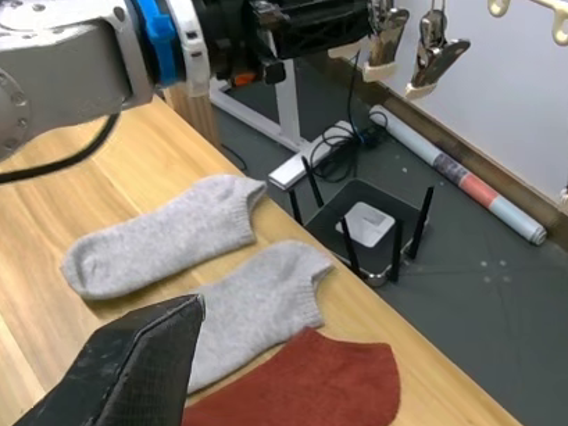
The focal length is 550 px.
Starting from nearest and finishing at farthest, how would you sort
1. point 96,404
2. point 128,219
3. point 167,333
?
1. point 96,404
2. point 167,333
3. point 128,219

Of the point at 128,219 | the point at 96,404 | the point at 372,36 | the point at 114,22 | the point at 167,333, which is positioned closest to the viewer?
the point at 96,404

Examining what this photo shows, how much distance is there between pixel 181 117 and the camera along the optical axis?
0.649 m

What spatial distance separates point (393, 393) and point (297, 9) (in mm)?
264

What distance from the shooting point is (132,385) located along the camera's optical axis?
7.3 cm

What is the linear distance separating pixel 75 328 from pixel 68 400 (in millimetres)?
401

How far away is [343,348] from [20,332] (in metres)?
0.253

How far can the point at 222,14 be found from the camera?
282 millimetres

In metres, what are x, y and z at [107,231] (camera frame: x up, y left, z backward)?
(-0.017, 0.151, -0.489)

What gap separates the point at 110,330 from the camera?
82 millimetres

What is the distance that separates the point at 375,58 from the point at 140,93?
0.138 meters

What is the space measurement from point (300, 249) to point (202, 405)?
0.154 m

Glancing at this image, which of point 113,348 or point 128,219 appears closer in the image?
point 113,348

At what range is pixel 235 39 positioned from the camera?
0.955 feet

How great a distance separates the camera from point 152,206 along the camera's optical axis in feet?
1.707

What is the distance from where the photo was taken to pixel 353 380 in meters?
0.391

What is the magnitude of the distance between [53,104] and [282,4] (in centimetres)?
12.3

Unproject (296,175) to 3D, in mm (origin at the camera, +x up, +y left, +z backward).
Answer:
(94, -36, -1418)

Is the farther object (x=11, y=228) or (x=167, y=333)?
(x=11, y=228)

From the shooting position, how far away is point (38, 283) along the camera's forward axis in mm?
471

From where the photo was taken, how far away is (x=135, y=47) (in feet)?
0.887

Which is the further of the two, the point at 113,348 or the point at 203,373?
the point at 203,373

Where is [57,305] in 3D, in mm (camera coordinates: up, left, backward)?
(-76, 181, -454)
